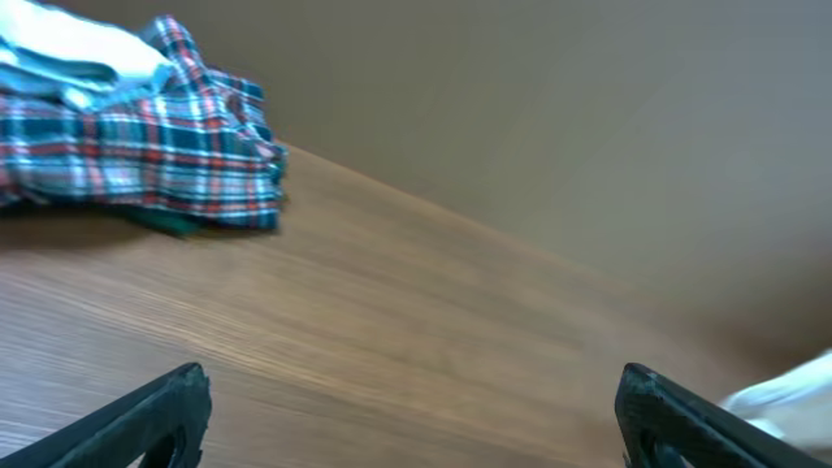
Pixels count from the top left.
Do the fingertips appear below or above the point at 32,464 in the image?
In the image, the fingertips are above the point at 32,464.

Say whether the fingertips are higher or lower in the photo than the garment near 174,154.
In the photo, the fingertips appear lower than the garment near 174,154.

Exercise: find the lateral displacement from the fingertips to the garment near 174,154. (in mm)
About 190 millimeters left.

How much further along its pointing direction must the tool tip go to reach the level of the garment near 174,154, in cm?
24.9 centimeters ahead.

